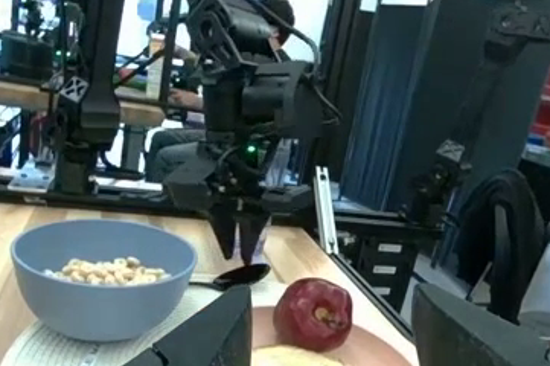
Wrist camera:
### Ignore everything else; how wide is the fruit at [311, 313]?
64 mm

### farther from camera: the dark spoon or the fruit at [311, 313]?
the dark spoon

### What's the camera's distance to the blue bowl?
376 mm

